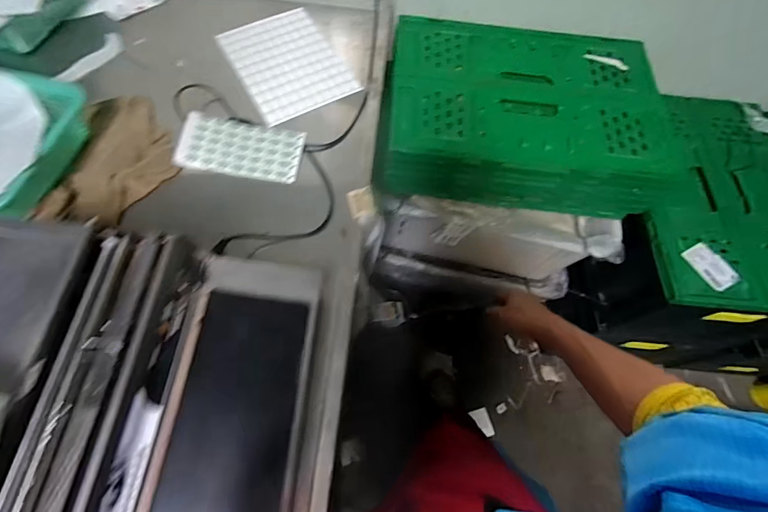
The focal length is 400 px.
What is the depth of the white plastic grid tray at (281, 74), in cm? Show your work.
Edge pixels: (261, 19), (316, 110)
Actual size: about 22.3 cm
Apparent size = sqrt((316 - 261)^2 + (110 - 19)^2) = 106 px
Distance = focal length * actual size / apparent size = 400 * 22.3 / 106 = 84.2 cm
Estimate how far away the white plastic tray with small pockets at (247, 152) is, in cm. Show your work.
Edge pixels: (177, 138), (301, 163)
Actual size: about 23.3 cm
Apparent size = sqrt((301 - 177)^2 + (163 - 138)^2) = 126 px
Distance = focal length * actual size / apparent size = 400 * 23.3 / 126 = 74.0 cm
